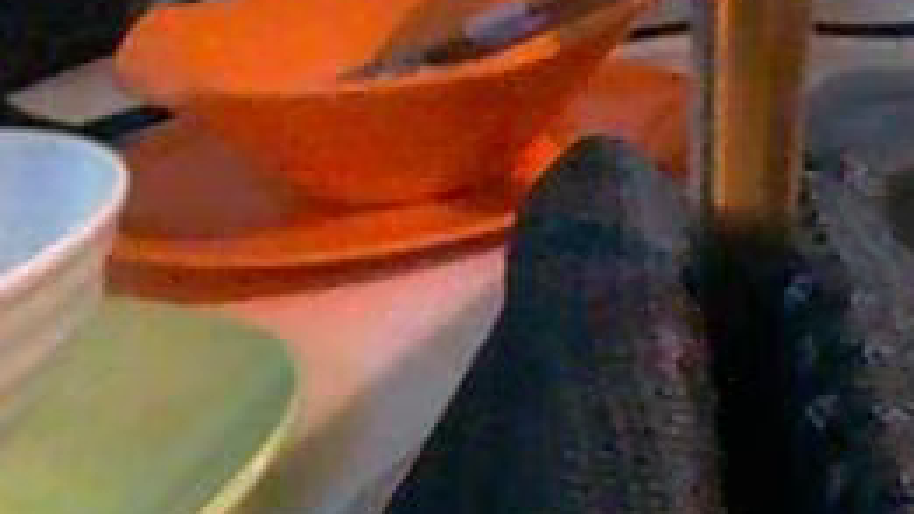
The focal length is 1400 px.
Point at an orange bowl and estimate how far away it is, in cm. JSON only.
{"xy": [215, 61], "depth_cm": 52.0}
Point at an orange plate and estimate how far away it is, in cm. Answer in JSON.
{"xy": [201, 218], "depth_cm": 47.1}
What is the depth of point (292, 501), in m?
0.302
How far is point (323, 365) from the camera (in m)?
0.367
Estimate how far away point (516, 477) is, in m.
0.064
